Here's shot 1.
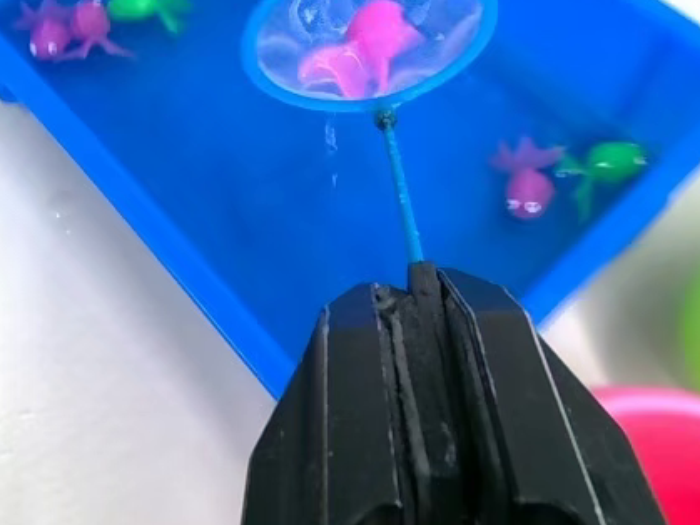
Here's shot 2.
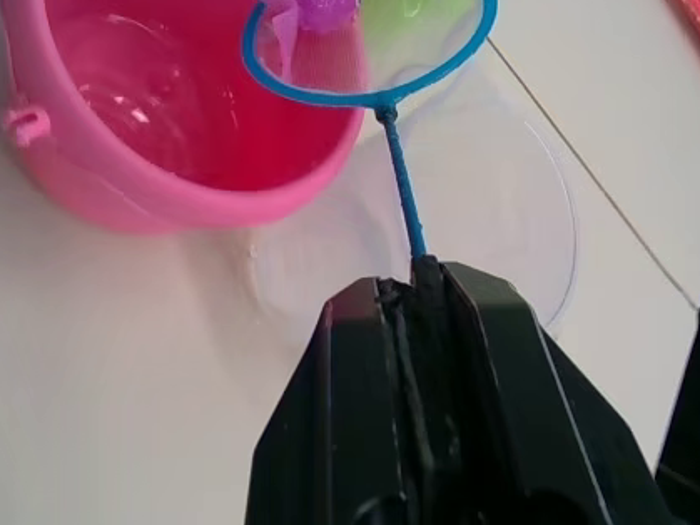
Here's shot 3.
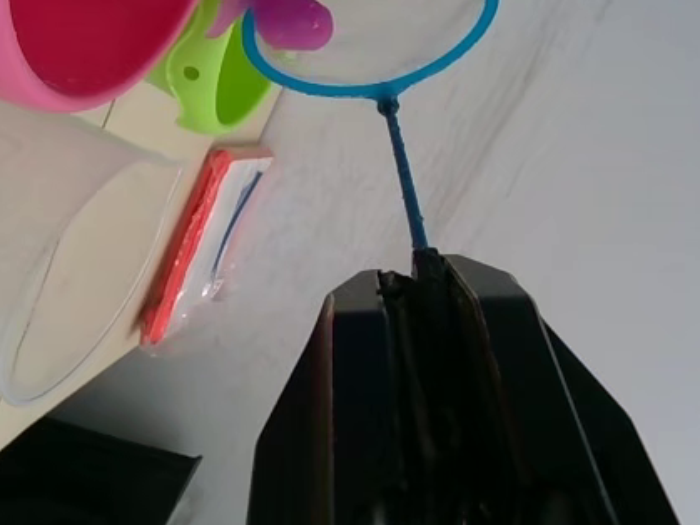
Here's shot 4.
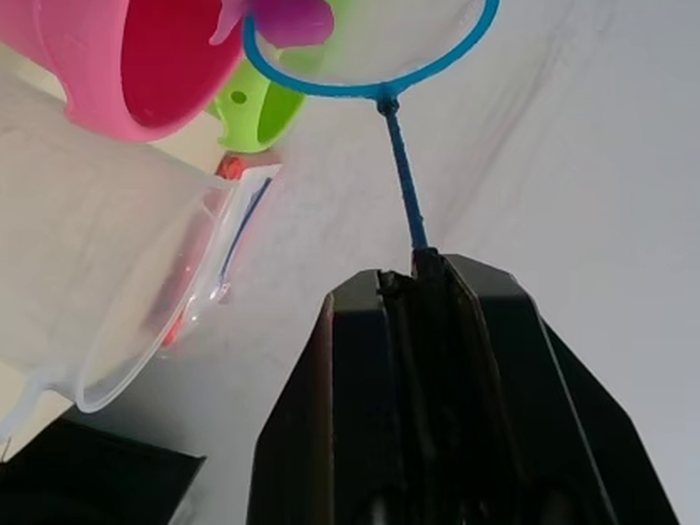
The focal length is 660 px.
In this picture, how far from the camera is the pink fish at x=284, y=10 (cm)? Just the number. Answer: 19.8
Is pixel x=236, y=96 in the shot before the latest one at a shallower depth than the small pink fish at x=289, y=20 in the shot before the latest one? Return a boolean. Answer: False
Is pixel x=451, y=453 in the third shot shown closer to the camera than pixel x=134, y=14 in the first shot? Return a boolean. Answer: True
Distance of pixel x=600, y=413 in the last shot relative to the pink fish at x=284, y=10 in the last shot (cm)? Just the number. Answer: 16.7
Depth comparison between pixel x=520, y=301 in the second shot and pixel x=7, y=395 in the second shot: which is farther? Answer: pixel x=7, y=395 in the second shot
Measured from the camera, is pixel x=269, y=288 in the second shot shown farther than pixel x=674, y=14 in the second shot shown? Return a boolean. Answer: False
